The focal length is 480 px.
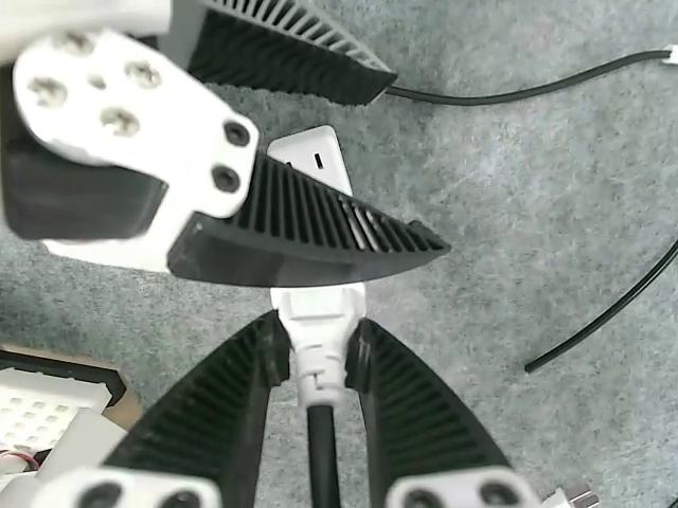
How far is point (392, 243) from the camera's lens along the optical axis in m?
0.101

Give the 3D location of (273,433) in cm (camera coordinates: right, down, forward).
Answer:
(-4.2, 10.1, 27.0)

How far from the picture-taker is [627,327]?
0.831 ft

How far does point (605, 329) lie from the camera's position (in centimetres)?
25.3

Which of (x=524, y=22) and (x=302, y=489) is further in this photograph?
(x=302, y=489)

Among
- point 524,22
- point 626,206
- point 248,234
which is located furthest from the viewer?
point 626,206

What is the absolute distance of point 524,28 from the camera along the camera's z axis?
0.197 meters

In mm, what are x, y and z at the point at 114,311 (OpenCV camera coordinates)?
(-116, 29, 238)

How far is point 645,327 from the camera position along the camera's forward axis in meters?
0.254

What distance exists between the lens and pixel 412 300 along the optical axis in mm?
242

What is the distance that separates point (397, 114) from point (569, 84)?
0.073 m

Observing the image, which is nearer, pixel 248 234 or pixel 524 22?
pixel 248 234

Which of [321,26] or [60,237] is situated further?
[321,26]

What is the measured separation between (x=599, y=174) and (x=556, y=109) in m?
0.038

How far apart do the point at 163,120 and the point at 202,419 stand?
0.178 ft

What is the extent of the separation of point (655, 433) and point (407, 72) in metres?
0.253

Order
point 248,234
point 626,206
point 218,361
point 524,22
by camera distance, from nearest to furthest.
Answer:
1. point 248,234
2. point 218,361
3. point 524,22
4. point 626,206

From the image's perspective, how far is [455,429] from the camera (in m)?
0.089

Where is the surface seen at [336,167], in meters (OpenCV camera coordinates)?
(-0.005, -0.036, 0.198)

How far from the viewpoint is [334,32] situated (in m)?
0.109

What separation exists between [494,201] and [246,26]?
0.508 ft

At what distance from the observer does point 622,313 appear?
25.0 centimetres

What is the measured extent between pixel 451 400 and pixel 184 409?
52mm
